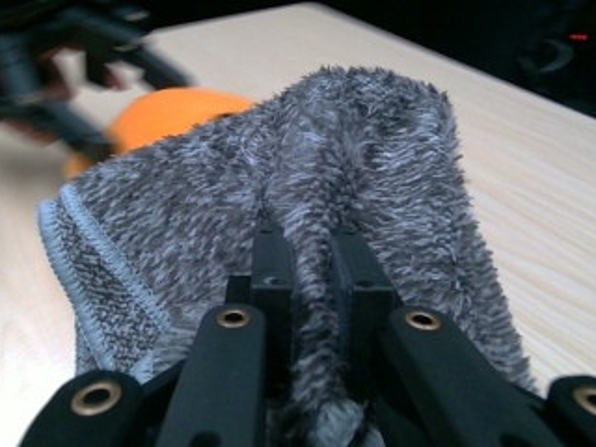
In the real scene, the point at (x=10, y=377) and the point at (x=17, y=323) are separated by 3 cm, point to point.
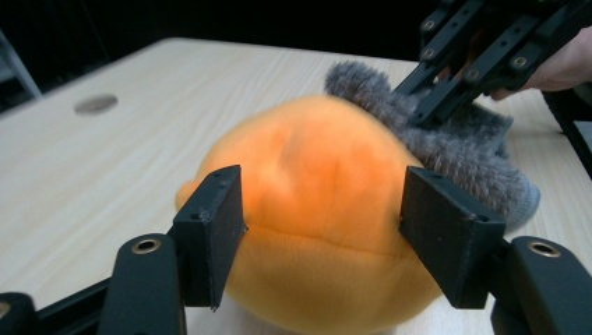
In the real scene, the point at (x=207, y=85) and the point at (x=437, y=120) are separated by 32 cm, point to point.
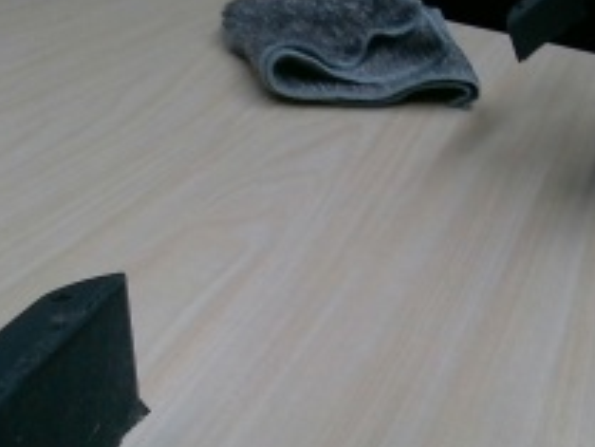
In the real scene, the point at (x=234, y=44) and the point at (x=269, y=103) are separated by 8 cm, point to point.
